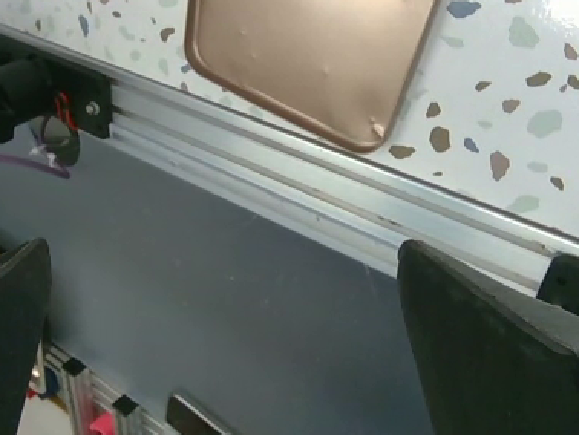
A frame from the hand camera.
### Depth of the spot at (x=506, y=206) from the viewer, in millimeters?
It's about 415 mm away.

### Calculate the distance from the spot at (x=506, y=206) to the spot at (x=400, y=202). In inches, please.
About 2.9 in apart.

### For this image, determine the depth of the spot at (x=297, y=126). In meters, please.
Approximately 0.471 m.

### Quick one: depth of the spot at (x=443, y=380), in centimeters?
About 12.4 cm.

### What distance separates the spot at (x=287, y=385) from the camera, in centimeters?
It's 63.6 cm away.

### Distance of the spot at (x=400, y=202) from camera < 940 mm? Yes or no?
yes

